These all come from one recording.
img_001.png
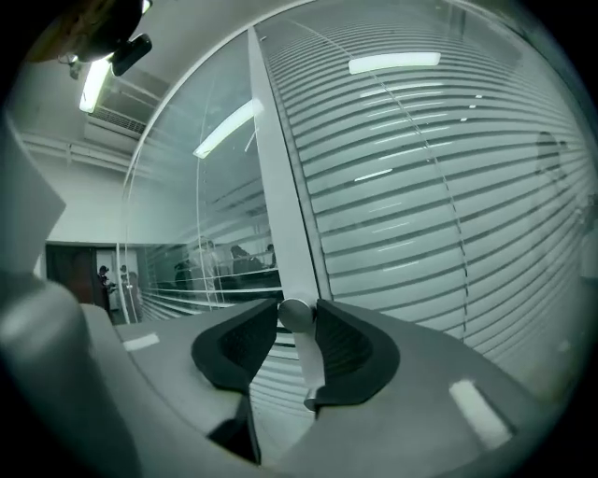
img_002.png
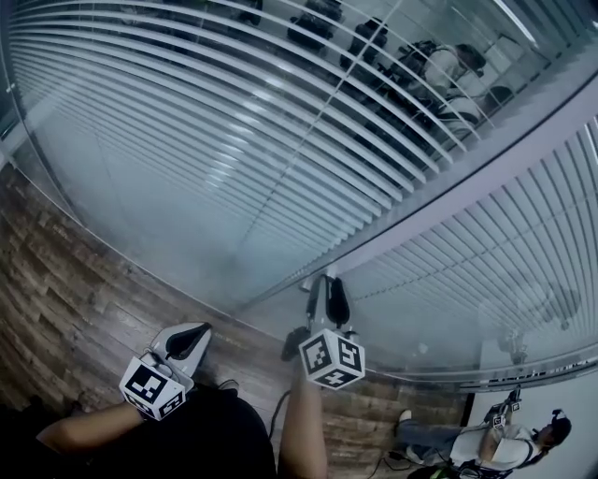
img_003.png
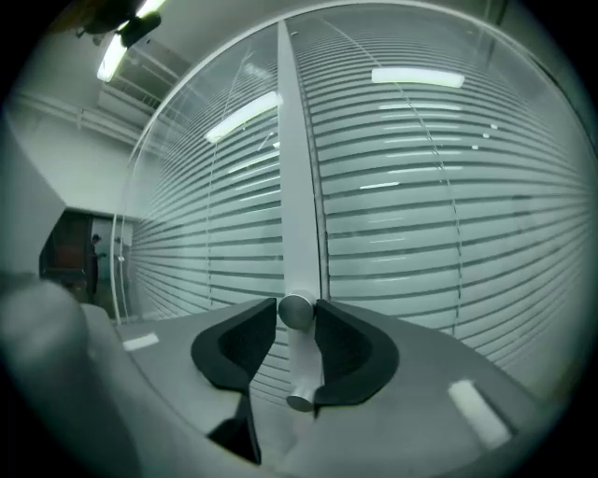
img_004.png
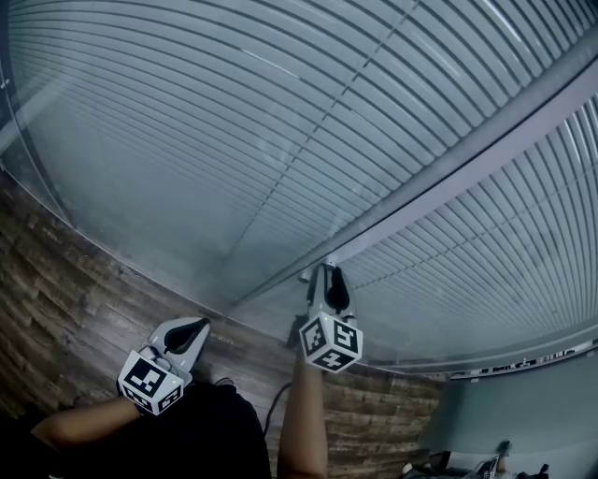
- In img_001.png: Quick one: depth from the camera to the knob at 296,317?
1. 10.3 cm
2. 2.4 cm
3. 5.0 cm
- 1. 10.3 cm
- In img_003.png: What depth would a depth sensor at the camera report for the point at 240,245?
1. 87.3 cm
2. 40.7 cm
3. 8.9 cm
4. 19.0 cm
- 4. 19.0 cm
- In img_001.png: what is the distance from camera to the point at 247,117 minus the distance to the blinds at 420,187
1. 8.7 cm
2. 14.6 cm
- 1. 8.7 cm
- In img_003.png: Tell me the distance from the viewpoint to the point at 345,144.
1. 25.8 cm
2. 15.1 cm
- 2. 15.1 cm
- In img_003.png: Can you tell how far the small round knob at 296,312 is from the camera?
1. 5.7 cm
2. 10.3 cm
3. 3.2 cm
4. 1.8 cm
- 2. 10.3 cm
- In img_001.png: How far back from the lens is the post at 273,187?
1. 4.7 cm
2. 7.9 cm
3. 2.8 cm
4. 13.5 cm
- 4. 13.5 cm
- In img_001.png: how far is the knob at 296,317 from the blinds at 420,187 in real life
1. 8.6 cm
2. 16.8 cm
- 2. 16.8 cm
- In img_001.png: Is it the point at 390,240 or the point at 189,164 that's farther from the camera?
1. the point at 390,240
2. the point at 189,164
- 2. the point at 189,164
